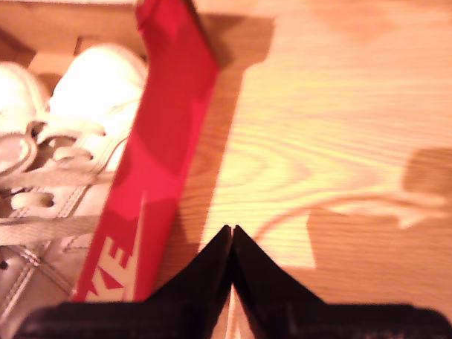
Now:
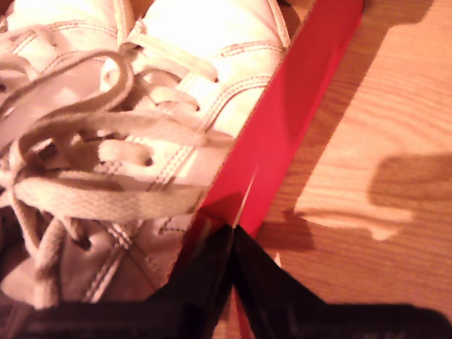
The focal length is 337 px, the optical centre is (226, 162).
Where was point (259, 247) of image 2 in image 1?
on the gripper
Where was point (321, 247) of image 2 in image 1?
hidden
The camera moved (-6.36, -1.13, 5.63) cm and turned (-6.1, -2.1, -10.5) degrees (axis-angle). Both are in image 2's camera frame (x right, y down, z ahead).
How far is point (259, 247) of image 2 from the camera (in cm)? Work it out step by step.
Same point in image 1: it moves with the camera, so can't triangulate
Estimated depth ≈ 10.9 cm
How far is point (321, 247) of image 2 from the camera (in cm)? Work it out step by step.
Same point in image 1: hidden, so can't triangulate
Estimated depth ≈ 19.7 cm
